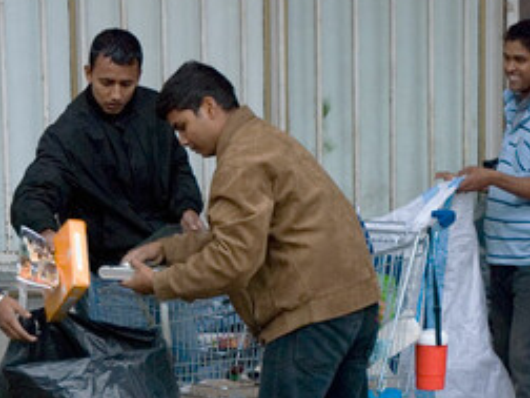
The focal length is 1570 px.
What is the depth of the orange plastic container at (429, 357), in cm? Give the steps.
Endpoints: (431, 329), (431, 392)
Physical size: about 23.8 cm
Apparent size = 392 - 329 = 63 px
Depth = focal length * physical size / apparent size = 1570 * 23.8 / 63 = 593.1 cm
